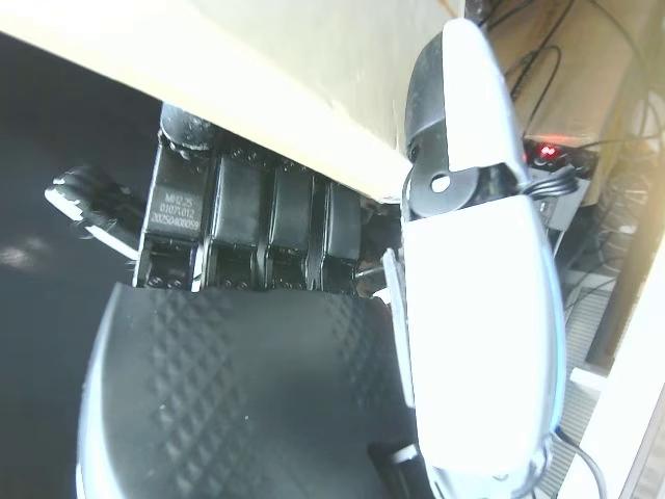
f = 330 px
What distance separates point (x=626, y=406) from the camera?

Approximately 19 in.

For this image, determine the depth of point (x=584, y=41).

Approximately 19 in.

how far away is point (x=603, y=93) from the camera in this shot

Approximately 18 in.

Please identify which of point (x=575, y=99) and point (x=502, y=49) is nearest the camera.

Point (x=575, y=99).

Tell me the distance from the camera to point (x=624, y=390).

Approximately 20 in.

Checking: how far is point (x=584, y=41) from point (x=603, y=93)?

Approximately 4 in.

If you stretched a string from point (x=626, y=406) straight to point (x=502, y=49), how long would it be?

Approximately 25 in.

